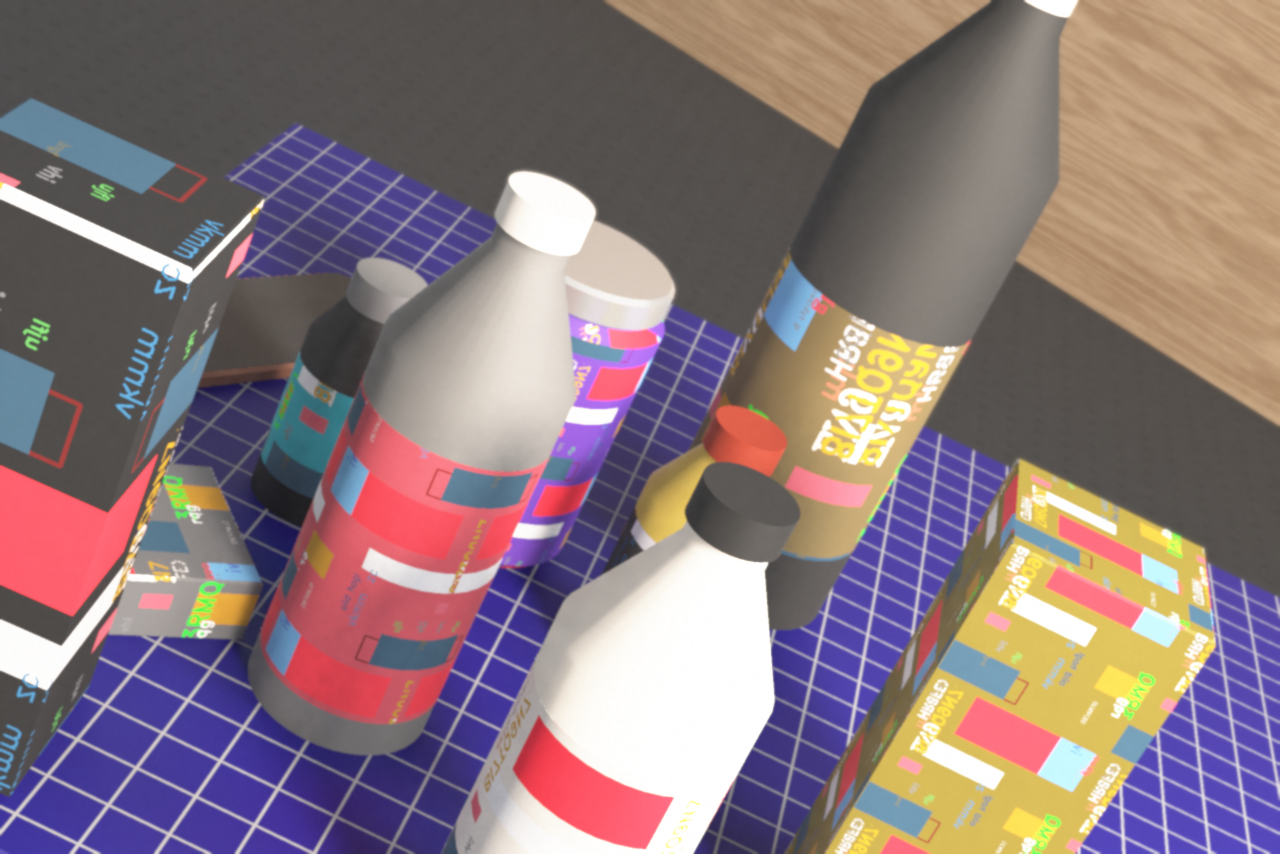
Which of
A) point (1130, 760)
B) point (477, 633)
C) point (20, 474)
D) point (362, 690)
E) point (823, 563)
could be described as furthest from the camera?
point (823, 563)

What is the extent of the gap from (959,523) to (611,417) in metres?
0.316

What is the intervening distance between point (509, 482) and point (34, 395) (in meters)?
0.166

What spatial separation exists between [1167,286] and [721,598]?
299.4 centimetres

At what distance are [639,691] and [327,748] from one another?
0.193 m

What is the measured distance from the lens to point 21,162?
558 millimetres

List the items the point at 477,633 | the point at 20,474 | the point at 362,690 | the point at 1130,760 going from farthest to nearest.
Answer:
1. the point at 477,633
2. the point at 362,690
3. the point at 1130,760
4. the point at 20,474

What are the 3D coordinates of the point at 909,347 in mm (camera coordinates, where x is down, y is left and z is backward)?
(-33, -112, -838)

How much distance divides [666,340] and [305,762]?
0.475m

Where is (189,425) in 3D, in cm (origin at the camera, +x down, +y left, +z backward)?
(-0.1, 19.1, -85.4)

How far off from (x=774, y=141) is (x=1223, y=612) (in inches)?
98.52

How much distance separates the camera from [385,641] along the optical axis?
69.2 centimetres

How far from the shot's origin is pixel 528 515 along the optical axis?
0.840 metres

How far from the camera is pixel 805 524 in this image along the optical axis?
87.8 cm

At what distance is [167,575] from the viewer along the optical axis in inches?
28.10

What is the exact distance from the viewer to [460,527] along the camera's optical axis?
67.3cm

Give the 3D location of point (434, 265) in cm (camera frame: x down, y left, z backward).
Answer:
(-8.7, 11.1, -108.7)

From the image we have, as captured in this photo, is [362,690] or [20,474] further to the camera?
[362,690]

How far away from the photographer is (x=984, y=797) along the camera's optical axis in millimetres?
664

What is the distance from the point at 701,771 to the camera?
1.881 feet

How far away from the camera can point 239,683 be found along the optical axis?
724 mm

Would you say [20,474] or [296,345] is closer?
[20,474]

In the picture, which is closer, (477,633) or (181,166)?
(181,166)
